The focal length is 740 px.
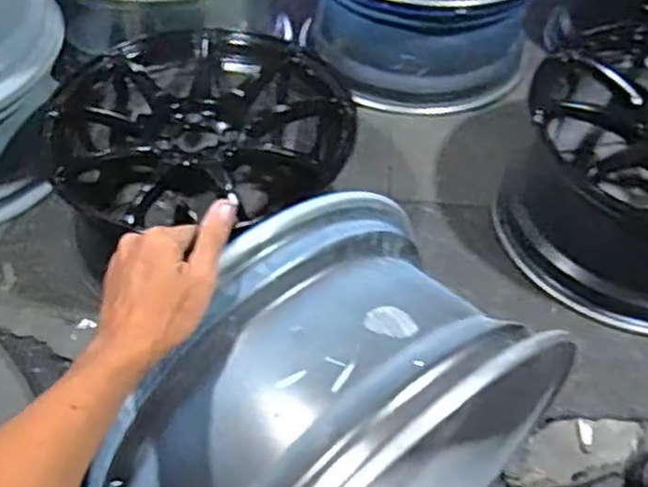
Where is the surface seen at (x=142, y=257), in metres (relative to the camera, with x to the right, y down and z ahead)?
(-0.128, 0.009, 0.506)

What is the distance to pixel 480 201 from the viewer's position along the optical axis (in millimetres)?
1261

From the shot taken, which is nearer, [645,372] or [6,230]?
[645,372]

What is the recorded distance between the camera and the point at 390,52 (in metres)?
1.373

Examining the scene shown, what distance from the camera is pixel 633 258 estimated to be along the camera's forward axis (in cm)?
110.7

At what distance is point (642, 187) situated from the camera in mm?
1225

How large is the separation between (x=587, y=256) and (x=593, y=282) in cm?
4.1

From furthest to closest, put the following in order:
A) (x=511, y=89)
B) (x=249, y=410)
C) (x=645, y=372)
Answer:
1. (x=511, y=89)
2. (x=645, y=372)
3. (x=249, y=410)

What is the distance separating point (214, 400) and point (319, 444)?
89 mm

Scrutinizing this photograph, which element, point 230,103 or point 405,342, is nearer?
point 405,342

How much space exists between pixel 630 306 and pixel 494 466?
1.405ft

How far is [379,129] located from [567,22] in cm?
46.8

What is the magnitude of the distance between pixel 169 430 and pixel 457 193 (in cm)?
82.7

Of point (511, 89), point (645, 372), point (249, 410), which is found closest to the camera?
point (249, 410)

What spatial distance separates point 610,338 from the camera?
1.021 meters

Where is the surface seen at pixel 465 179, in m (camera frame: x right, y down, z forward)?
(0.225, -0.100, 1.271)

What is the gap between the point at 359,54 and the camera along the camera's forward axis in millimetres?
1388

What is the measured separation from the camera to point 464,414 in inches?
31.46

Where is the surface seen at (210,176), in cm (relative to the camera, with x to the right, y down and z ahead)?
(-14.9, -8.6, 95.7)

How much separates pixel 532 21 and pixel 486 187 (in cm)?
41.3

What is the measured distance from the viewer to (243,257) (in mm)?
560

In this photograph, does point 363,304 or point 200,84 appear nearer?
point 363,304

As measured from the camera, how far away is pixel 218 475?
507mm
